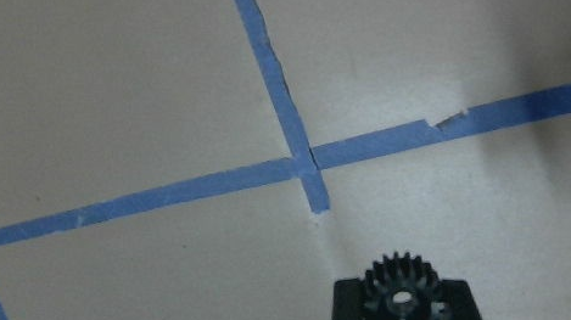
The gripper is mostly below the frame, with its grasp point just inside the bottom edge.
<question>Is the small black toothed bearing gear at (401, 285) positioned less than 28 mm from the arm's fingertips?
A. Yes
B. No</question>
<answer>A. Yes</answer>
